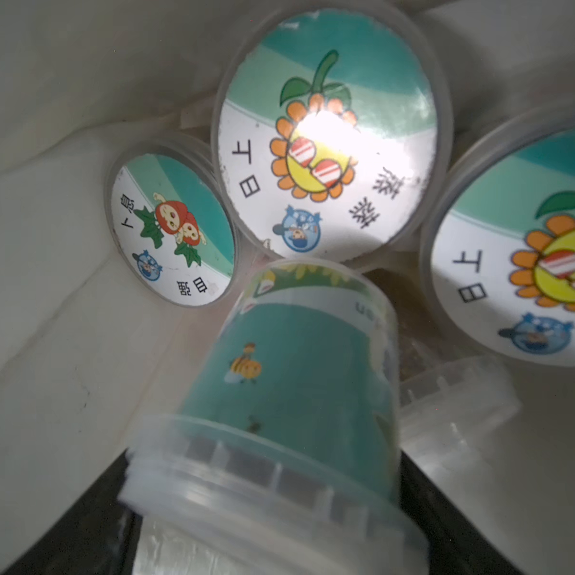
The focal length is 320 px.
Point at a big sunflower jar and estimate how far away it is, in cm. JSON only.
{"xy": [330, 132], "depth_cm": 10.7}
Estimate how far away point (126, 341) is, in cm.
17.1
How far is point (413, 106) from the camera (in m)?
0.094
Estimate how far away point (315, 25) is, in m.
0.098
